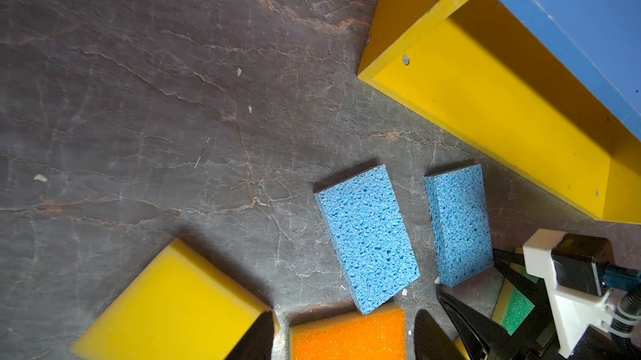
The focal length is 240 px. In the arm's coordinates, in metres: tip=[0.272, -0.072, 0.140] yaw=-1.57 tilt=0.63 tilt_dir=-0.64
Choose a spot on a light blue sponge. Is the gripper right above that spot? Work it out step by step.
Light blue sponge: at (359, 208)
Spot straight below the gripper: (280, 251)
Gap right in the image ≈ 0.072 m
Gap up in the image ≈ 0.035 m
Image right, in the arm's axes = (cos(yaw), sin(yaw)) = (cos(-1.57), sin(-1.57)) = (0.001, -1.000)
Image up, in the arm's axes = (-sin(yaw), cos(yaw)) = (1.000, 0.001)
Move = gap right × image right + gap up × image up = 0.072 × (0.001, -1.000) + 0.035 × (1.000, 0.001) = (0.035, -0.072) m
Goal = tip + move = (0.272, -0.072) + (0.035, -0.072) = (0.307, -0.144) m
Distance to move = √(0.035² + (-0.072)²) = 0.080 m
Lined up (within 0.02 m)? 0.080 ≥ 0.02, so no
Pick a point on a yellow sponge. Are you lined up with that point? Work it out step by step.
Yellow sponge: at (179, 319)
Spot straight below the gripper: (280, 251)
Gap right in the image ≈ -0.070 m
Gap up in the image ≈ -0.029 m
Image right, in the arm's axes = (cos(yaw), sin(yaw)) = (cos(-1.57), sin(-1.57)) = (0.001, -1.000)
Image up, in the arm's axes = (-sin(yaw), cos(yaw)) = (1.000, 0.001)
Move = gap right × image right + gap up × image up = -0.070 × (0.001, -1.000) + (-0.029) × (1.000, 0.001) = (-0.029, 0.070) m
Goal = tip + move = (0.272, -0.072) + (-0.029, 0.070) = (0.243, -0.002) m
Distance to move = √((-0.029)² + 0.070²) = 0.076 m
Lined up (within 0.02 m)? 0.076 ≥ 0.02, so no
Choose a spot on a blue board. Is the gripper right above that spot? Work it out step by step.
Blue board: at (611, 21)
Spot straight below the gripper: (280, 251)
Gap right in the image ≈ 0.191 m
Gap up in the image ≈ 0.155 m
Image right, in the arm's axes = (cos(yaw), sin(yaw)) = (cos(-1.57), sin(-1.57)) = (0.001, -1.000)
Image up, in the arm's axes = (-sin(yaw), cos(yaw)) = (1.000, 0.001)
Move = gap right × image right + gap up × image up = 0.191 × (0.001, -1.000) + 0.155 × (1.000, 0.001) = (0.155, -0.191) m
Goal = tip + move = (0.272, -0.072) + (0.155, -0.191) = (0.427, -0.263) m
Distance to move = √(0.155² + (-0.191)²) = 0.246 m
Lined up (within 0.02 m)? 0.246 ≥ 0.02, so no
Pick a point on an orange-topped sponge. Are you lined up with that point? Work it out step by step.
Orange-topped sponge: at (350, 349)
Spot straight below the gripper: (280, 251)
Gap right in the image ≈ 0.060 m
Gap up in the image ≈ -0.085 m
Image right, in the arm's axes = (cos(yaw), sin(yaw)) = (cos(-1.57), sin(-1.57)) = (0.001, -1.000)
Image up, in the arm's axes = (-sin(yaw), cos(yaw)) = (1.000, 0.001)
Move = gap right × image right + gap up × image up = 0.060 × (0.001, -1.000) + (-0.085) × (1.000, 0.001) = (-0.085, -0.060) m
Goal = tip + move = (0.272, -0.072) + (-0.085, -0.060) = (0.187, -0.132) m
Distance to move = √((-0.085)² + (-0.060)²) = 0.104 m
Lined up (within 0.02 m)? 0.104 ≥ 0.02, so no
